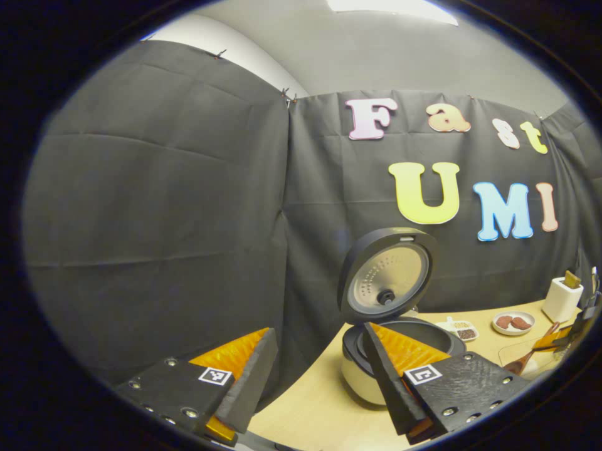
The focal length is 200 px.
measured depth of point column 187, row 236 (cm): 59.9
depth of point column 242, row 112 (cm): 82.9
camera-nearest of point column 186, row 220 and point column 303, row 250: point column 186, row 220
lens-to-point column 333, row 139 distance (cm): 101.4
